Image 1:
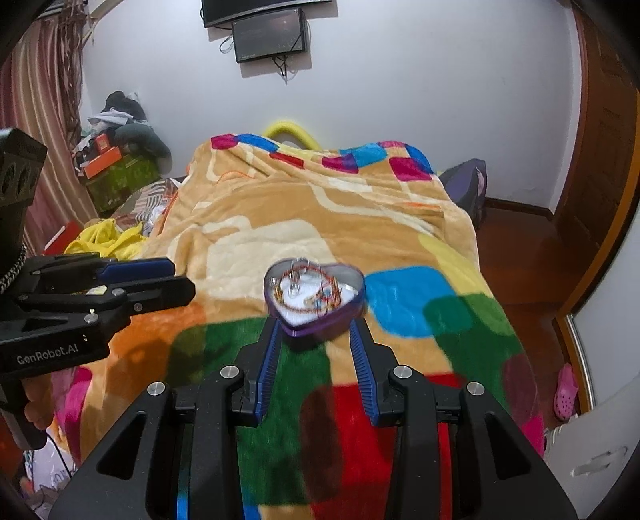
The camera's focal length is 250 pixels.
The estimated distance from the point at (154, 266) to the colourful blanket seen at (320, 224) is 25.2 centimetres.
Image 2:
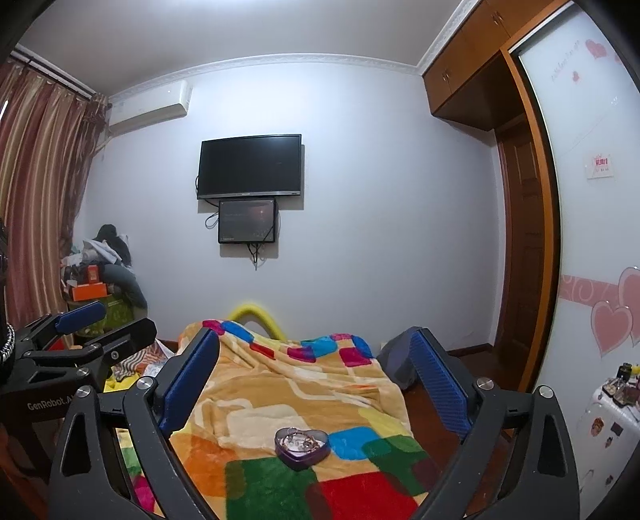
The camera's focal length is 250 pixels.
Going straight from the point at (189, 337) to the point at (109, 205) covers 166.2 centimetres.
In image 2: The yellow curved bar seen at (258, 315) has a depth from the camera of 164.3 centimetres.
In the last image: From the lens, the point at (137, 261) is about 162.2 centimetres away.
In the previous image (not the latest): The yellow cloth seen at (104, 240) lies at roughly 55.7 centimetres from the camera.
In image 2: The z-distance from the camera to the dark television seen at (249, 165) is 152.2 centimetres.
